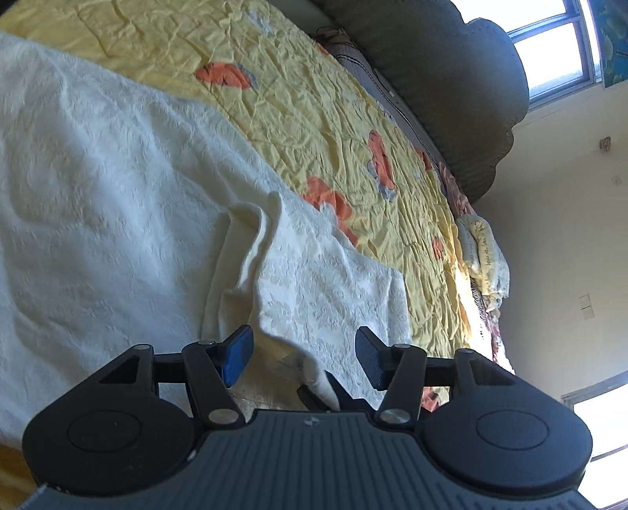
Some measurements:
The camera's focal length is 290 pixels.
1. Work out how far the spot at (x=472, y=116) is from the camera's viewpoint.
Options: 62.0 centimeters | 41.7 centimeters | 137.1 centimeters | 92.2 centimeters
137.1 centimeters
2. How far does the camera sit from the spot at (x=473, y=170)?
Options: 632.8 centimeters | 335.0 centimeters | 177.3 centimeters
177.3 centimeters
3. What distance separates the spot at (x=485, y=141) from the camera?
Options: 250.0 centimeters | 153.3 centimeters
153.3 centimeters
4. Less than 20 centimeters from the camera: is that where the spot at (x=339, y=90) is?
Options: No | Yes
No
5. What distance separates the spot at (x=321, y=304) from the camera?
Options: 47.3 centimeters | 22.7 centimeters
22.7 centimeters
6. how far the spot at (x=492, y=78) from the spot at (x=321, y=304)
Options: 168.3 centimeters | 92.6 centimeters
168.3 centimeters
